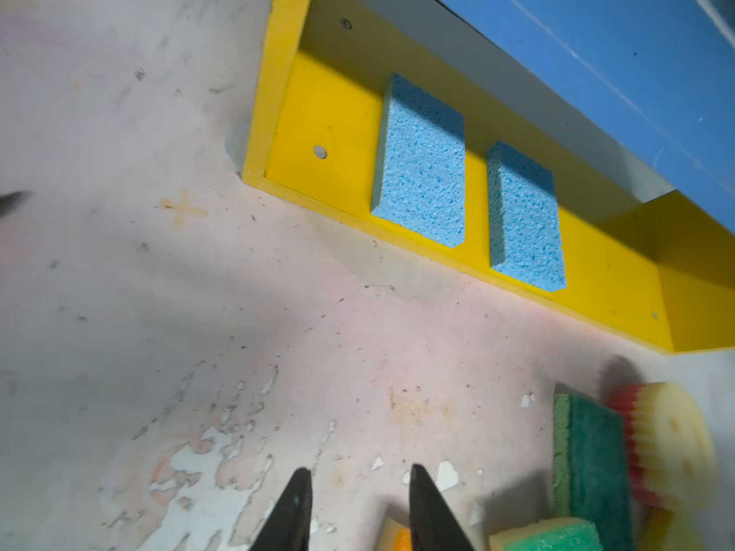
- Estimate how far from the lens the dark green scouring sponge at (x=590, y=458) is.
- It's 0.249 metres away.
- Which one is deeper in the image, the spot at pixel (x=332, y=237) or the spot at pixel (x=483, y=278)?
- The farther one is the spot at pixel (x=483, y=278).
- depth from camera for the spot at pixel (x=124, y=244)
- Depth: 0.160 metres.
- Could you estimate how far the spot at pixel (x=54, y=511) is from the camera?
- The depth is 0.117 metres.
